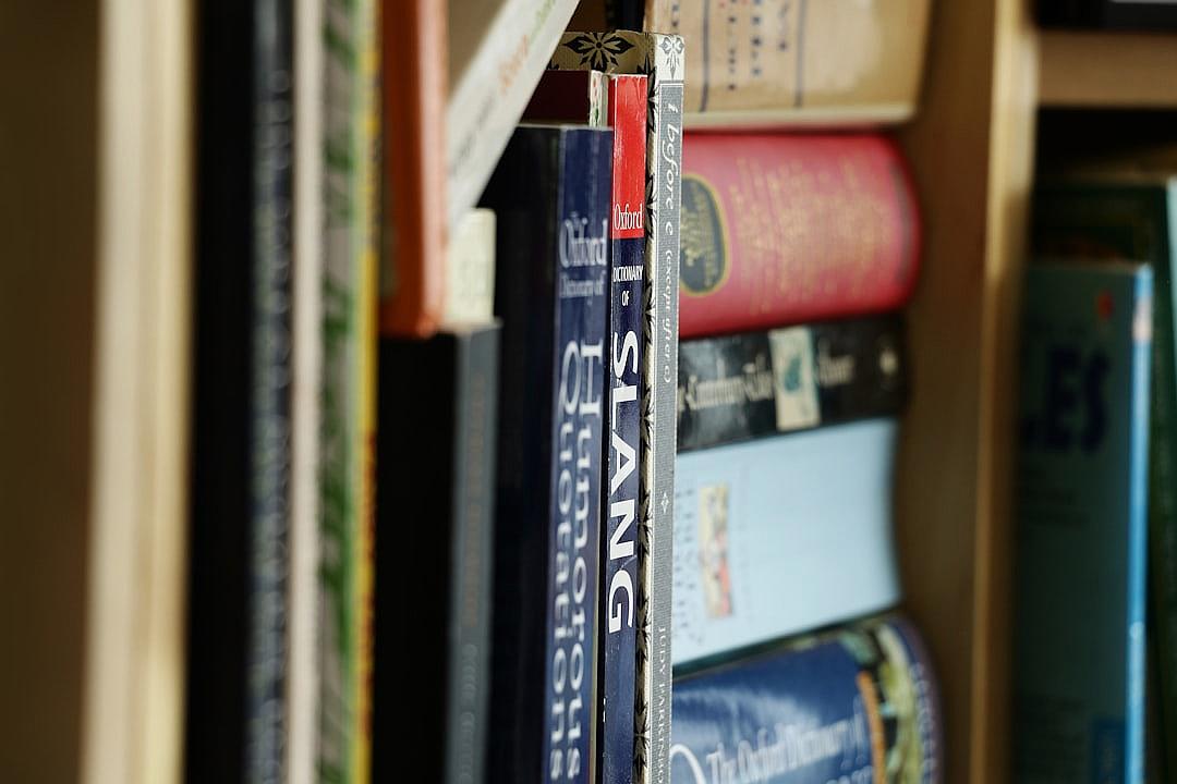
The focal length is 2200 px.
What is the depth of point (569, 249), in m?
0.52
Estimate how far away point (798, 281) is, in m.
0.68
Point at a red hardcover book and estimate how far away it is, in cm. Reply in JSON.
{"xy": [792, 230], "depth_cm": 67.7}
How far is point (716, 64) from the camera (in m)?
0.65
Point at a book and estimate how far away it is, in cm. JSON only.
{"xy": [783, 537], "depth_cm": 69.5}
